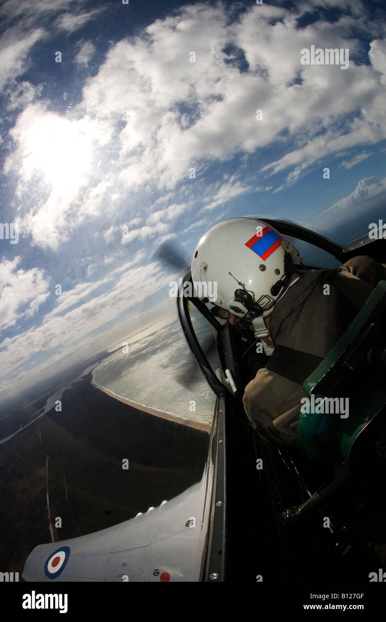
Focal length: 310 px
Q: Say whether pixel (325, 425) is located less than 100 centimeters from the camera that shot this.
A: Yes
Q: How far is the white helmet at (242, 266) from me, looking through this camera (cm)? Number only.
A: 86.1
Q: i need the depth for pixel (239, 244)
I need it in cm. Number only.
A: 87.3
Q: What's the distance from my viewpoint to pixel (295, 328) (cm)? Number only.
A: 70.8
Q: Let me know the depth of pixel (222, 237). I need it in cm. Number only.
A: 89.9
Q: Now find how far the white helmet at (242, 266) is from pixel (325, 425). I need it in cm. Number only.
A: 44.8
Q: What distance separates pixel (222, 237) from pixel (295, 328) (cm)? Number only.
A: 35.0
